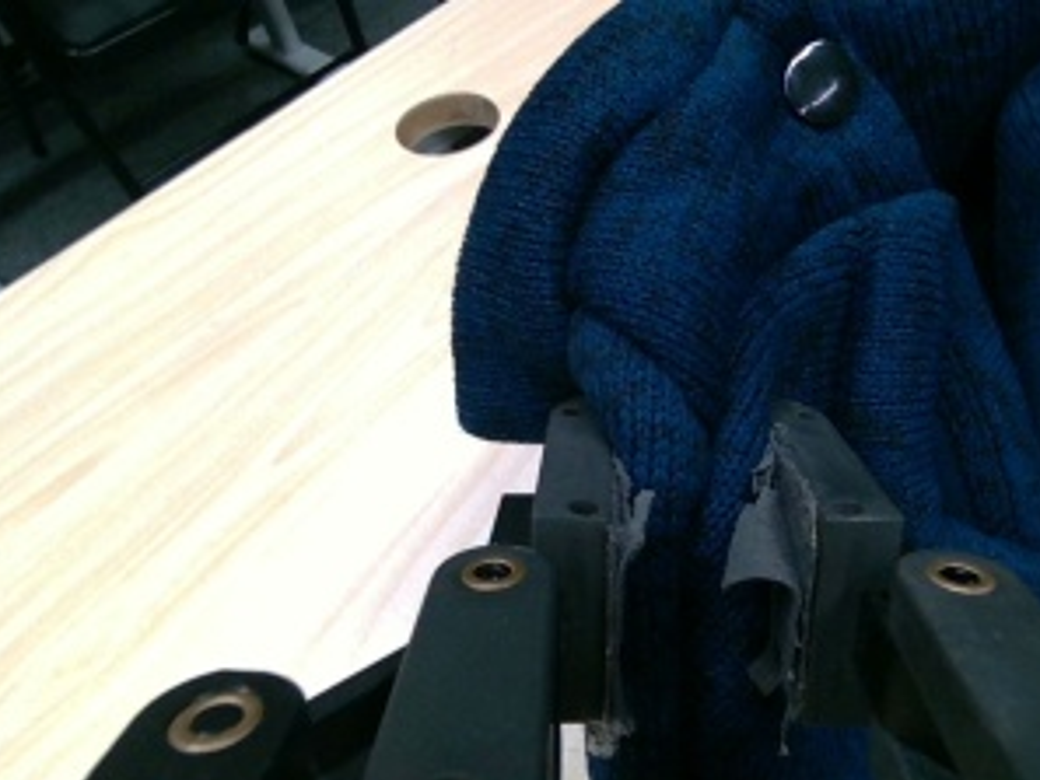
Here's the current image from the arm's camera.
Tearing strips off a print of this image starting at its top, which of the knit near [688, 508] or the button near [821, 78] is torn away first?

the button

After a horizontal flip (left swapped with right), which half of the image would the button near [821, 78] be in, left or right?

left

